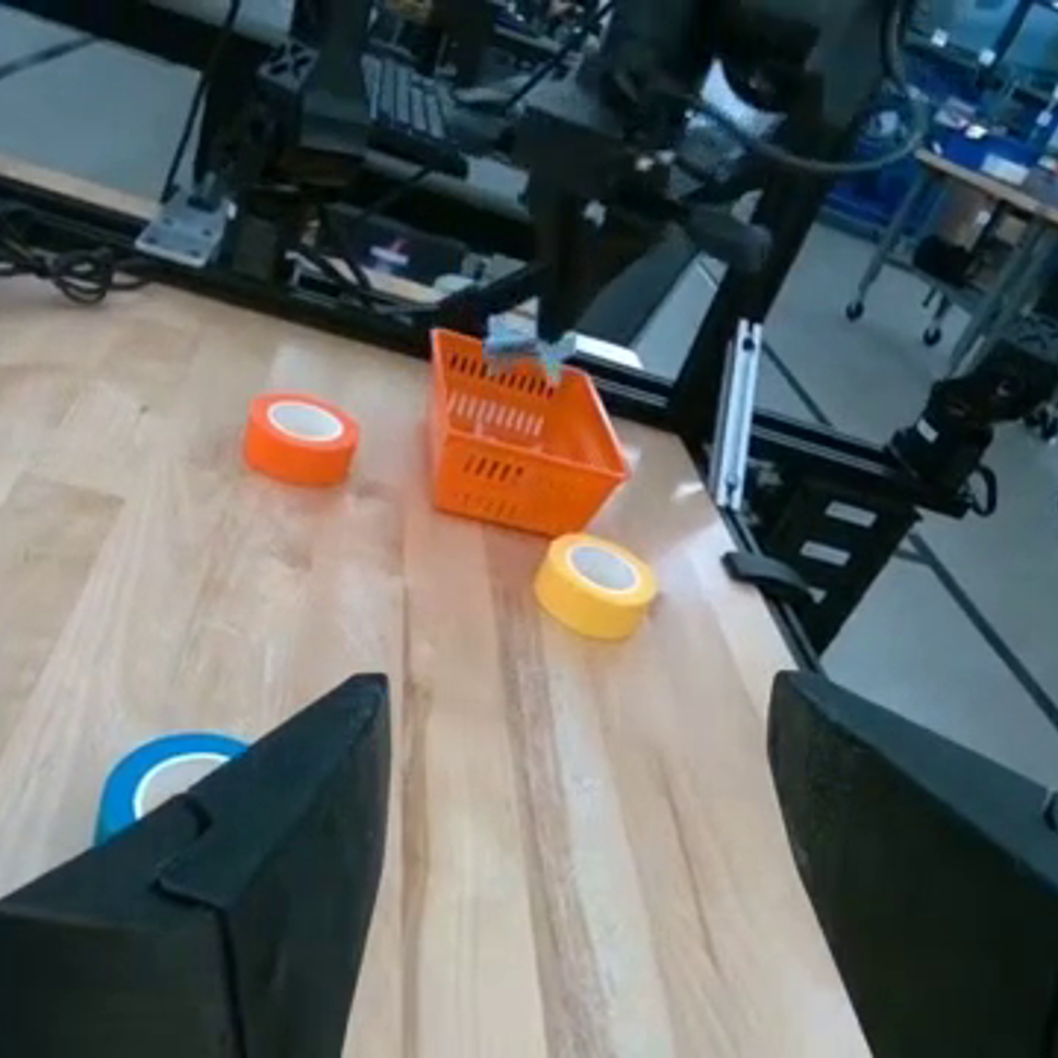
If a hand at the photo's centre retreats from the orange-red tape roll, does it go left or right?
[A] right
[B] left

A

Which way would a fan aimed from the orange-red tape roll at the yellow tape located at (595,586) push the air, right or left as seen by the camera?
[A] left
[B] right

B

